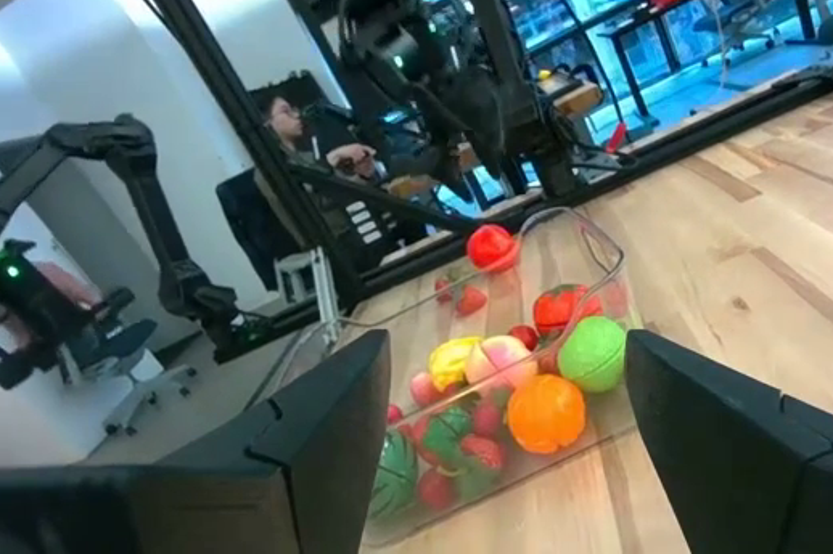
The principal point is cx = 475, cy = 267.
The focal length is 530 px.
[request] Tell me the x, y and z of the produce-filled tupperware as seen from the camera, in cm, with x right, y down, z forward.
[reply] (2.6, 9.0, 30.7)
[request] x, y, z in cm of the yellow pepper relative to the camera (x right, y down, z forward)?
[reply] (-1.7, 7.0, 37.7)
